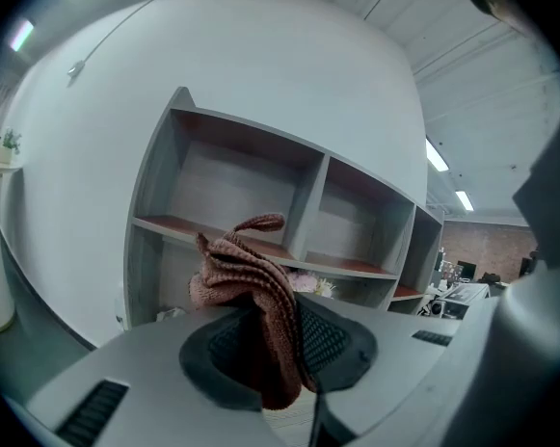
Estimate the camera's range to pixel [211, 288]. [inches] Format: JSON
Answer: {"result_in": 3.4}
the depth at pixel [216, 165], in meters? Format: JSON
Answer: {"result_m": 0.322}
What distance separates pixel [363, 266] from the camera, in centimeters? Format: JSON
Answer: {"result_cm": 36.0}
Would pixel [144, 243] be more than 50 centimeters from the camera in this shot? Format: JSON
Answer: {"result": false}
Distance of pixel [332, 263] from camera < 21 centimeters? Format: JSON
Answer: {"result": false}
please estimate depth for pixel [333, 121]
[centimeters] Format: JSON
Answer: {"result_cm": 40.6}
